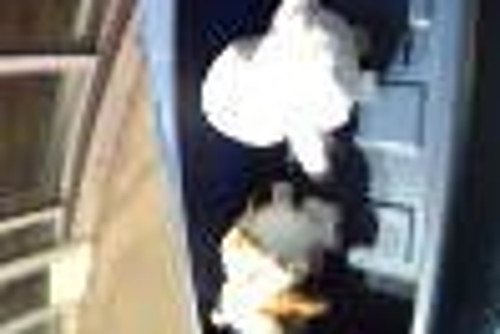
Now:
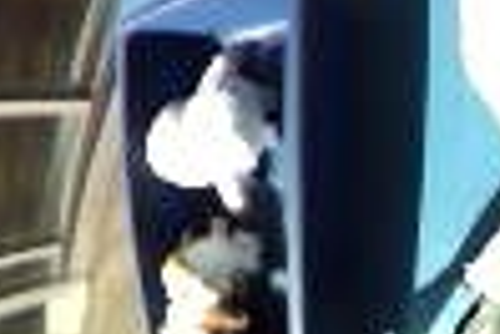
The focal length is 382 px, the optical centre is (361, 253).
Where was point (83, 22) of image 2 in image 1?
out of view
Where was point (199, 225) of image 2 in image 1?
[263, 191]
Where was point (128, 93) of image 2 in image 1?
[177, 32]
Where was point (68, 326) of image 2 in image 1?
[71, 289]
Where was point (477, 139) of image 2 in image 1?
out of view
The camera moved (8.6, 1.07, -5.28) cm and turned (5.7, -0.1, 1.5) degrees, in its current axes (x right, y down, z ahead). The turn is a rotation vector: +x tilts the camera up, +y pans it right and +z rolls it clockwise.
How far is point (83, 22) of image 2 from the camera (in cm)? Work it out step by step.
Match in image 1: out of view, so can't triangulate
Depth by eye ~ 133.0 cm
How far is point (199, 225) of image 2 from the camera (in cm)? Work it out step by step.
Match in image 1: (263, 191)
Lens distortion: too large to triangulate
Depth by eye ~ 43.4 cm
